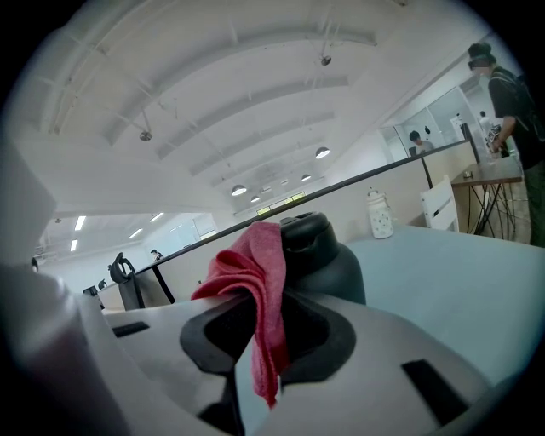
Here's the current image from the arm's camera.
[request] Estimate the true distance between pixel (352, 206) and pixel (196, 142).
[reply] 386 cm
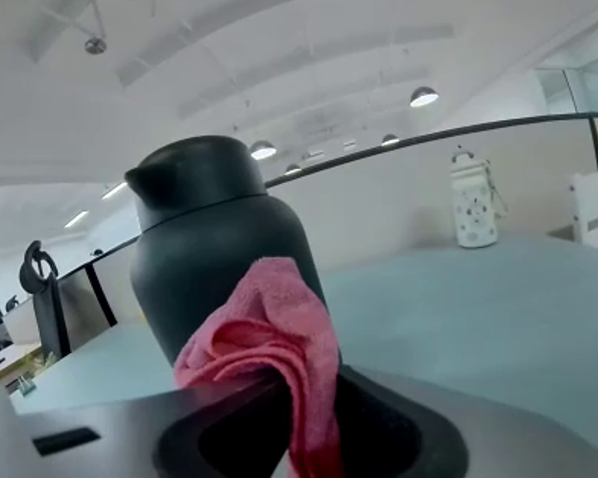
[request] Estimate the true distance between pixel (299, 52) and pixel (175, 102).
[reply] 227 cm
